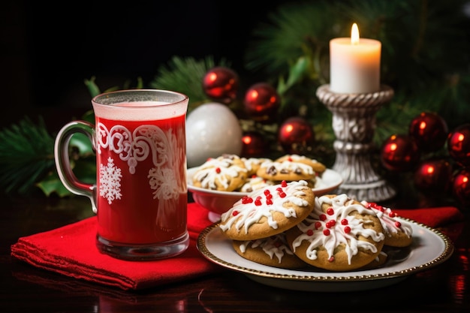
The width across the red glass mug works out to 10.2 cm.
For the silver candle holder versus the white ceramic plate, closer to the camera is the white ceramic plate.
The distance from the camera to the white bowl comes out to 105.5 cm.
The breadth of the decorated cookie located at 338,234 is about 7.5 cm.
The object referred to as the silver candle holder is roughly 11.1 cm long.
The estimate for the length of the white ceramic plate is 19.0 cm.
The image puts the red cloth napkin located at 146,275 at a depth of 93.2 cm.
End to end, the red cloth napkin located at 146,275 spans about 37.4 cm.
